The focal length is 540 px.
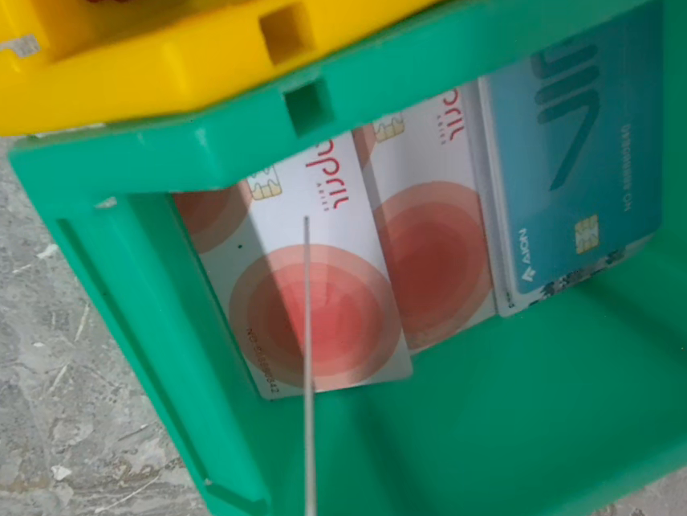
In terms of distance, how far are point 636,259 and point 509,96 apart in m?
0.08

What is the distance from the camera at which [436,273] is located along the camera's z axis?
0.573ft

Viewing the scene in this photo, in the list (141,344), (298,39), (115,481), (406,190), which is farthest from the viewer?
(115,481)

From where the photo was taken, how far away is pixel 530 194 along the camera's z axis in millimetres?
166

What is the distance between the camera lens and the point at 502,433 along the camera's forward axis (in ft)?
0.51

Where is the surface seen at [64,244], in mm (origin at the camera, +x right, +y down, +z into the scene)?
(-64, -3, 118)

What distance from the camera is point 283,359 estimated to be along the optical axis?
0.18 m

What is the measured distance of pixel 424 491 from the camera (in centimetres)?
14.6

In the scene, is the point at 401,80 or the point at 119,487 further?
the point at 119,487

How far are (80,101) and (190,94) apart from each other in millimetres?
25

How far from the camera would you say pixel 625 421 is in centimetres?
14.7

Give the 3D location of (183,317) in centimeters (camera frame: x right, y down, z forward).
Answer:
(-3.8, 1.3, 12.3)

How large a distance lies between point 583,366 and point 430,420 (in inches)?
1.87

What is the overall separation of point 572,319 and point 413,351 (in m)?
0.05

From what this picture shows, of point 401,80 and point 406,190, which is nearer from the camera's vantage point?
point 401,80

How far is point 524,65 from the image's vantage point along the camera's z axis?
150mm

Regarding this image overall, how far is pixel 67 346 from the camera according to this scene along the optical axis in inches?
6.41

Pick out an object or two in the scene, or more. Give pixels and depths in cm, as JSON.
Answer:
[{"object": "green bin", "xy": [483, 460], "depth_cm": 14.9}, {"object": "red circle", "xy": [343, 320], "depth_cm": 16.9}]
